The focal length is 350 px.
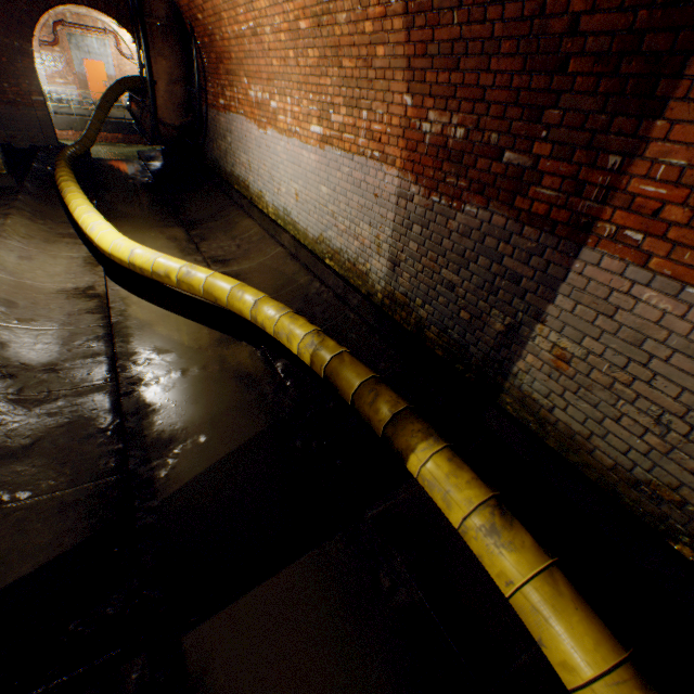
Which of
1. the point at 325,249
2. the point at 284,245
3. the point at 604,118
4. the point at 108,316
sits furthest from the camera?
the point at 284,245

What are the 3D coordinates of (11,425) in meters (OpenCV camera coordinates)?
(-2.95, 0.69, 3.05)

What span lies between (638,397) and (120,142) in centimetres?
2826

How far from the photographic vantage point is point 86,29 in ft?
64.8

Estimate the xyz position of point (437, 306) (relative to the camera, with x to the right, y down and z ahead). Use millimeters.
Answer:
(976, -439, 3742)

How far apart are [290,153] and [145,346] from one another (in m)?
3.93

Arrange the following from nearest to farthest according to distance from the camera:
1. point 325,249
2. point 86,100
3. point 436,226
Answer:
point 436,226 < point 325,249 < point 86,100

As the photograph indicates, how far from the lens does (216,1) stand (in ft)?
19.6

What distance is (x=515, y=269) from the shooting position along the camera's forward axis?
9.44ft

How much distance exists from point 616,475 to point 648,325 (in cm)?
115

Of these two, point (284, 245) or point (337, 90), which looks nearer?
point (337, 90)

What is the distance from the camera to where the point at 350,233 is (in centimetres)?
487

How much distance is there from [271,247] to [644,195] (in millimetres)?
5785

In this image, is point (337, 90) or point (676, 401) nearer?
point (676, 401)

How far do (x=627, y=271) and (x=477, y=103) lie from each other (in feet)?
5.69

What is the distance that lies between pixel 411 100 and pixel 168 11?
7947 millimetres

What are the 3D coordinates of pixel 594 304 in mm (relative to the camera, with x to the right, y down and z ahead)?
(1735, -300, 2430)

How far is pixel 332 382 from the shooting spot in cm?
360

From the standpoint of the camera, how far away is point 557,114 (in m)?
2.31

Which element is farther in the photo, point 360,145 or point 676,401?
point 360,145

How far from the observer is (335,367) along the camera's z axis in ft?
11.7

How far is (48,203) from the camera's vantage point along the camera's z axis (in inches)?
302

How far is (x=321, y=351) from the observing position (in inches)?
147
